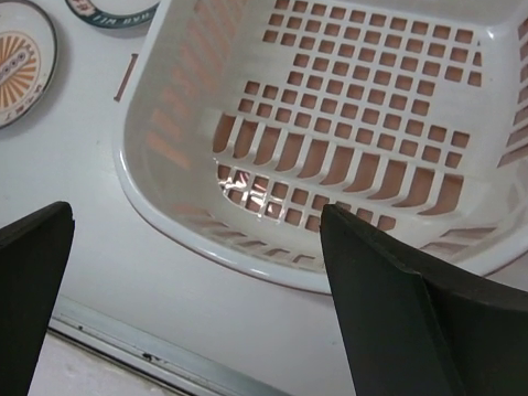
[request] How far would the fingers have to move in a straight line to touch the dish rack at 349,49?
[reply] ~0.38 m
